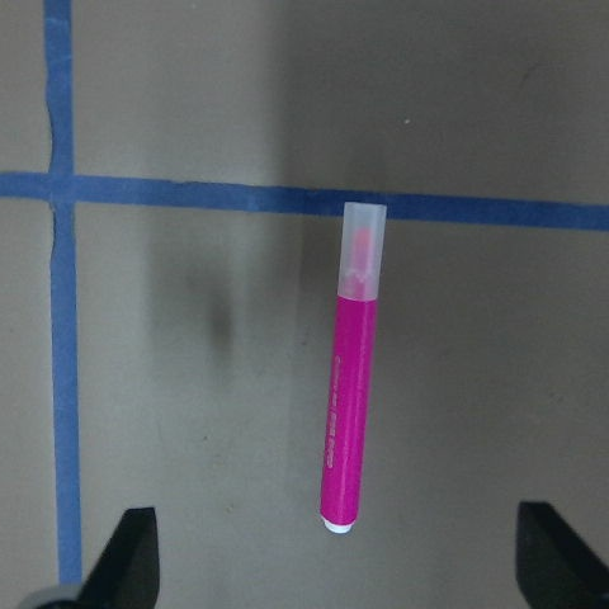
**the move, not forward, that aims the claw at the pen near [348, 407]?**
0.4 inches to the right, 0.5 inches up

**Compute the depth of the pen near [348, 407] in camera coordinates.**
about 8.6 inches

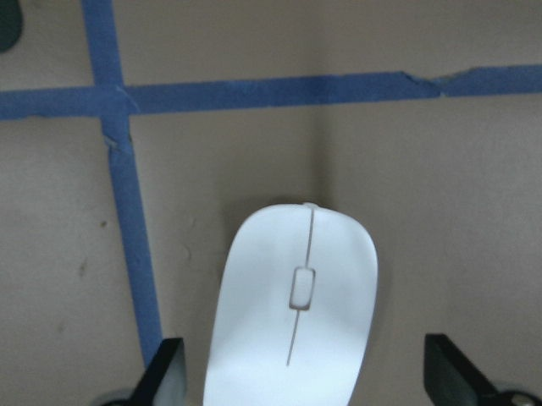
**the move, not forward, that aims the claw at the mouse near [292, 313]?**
0.2 inches to the left, 0.8 inches up

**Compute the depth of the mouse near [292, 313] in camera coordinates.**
about 5.7 inches

